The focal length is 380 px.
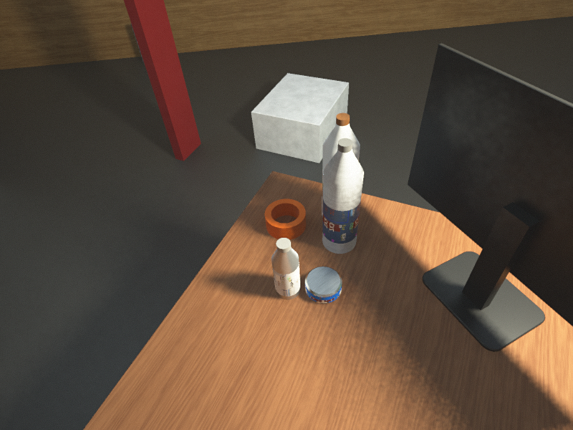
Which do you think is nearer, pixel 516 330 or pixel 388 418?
pixel 388 418

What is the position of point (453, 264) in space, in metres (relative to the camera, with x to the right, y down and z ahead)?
(0.401, 0.120, 0.925)

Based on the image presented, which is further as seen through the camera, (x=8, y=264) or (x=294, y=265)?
(x=8, y=264)

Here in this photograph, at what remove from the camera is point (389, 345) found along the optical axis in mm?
805

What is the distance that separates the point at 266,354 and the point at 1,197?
2128 mm

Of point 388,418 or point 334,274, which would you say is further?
point 334,274

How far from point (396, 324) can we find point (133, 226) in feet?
5.017

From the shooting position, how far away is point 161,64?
76.24 inches

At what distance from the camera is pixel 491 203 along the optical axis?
734 mm

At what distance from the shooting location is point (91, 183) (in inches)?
87.61

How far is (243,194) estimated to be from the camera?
2.081 meters

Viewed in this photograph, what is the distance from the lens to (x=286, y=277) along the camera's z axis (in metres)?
0.832

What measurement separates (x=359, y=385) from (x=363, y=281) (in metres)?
0.245

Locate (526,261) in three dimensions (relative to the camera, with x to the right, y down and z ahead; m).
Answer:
(0.444, 0.087, 0.710)

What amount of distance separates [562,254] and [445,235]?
0.369 m

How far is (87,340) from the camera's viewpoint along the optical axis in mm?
1529

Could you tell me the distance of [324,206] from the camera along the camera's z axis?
0.905 meters
